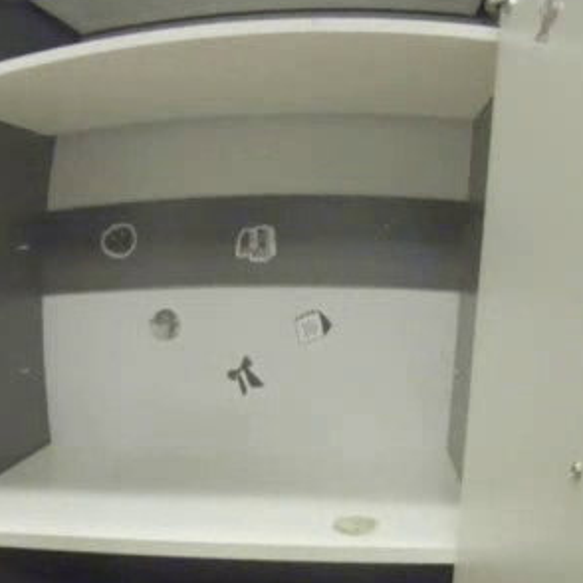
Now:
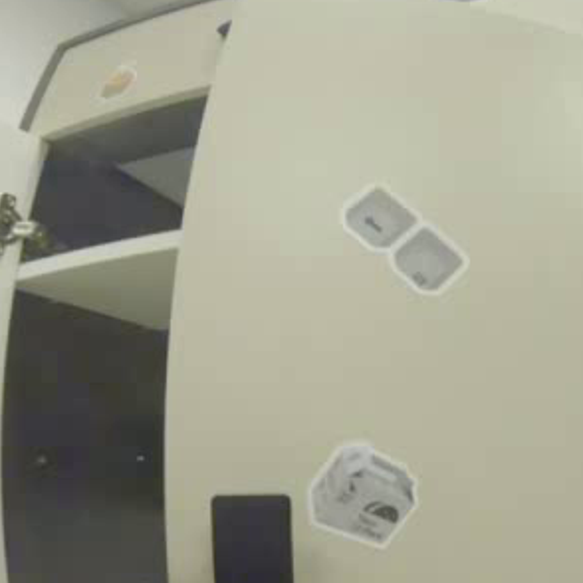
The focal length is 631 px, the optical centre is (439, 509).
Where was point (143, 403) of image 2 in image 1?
[29, 203]
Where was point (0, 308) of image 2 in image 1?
out of view
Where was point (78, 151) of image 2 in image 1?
out of view
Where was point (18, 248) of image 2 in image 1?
out of view
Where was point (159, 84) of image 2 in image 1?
out of view
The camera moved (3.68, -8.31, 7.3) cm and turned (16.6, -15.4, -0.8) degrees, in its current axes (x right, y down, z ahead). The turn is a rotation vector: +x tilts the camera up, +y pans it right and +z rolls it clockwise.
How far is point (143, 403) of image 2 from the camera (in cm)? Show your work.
Match in image 1: (29, 203)
Lens distortion: too large to triangulate
Depth ≈ 63.5 cm
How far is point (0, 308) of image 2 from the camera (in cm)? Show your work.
Match in image 1: out of view, so can't triangulate
Depth ≈ 40.3 cm
